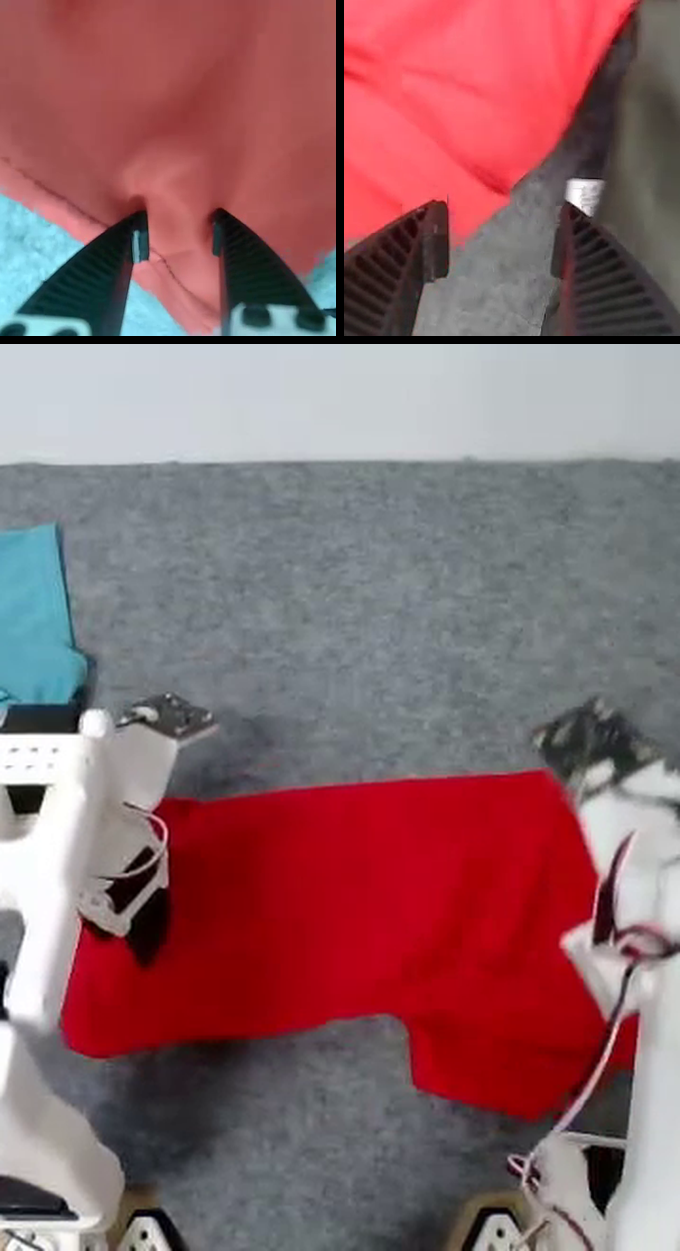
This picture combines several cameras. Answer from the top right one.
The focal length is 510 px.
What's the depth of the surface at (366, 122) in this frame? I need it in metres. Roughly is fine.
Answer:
Estimated at 0.20 m.
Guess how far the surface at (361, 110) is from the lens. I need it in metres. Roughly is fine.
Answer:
I'd estimate 0.20 m.
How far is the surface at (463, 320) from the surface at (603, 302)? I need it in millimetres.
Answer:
The distance is about 150 mm.
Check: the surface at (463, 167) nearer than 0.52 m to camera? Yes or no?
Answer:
Yes
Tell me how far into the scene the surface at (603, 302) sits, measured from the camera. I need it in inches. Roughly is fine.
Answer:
I'd say 4 in.
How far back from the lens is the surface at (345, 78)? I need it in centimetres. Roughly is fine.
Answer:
Looks like 19 cm.
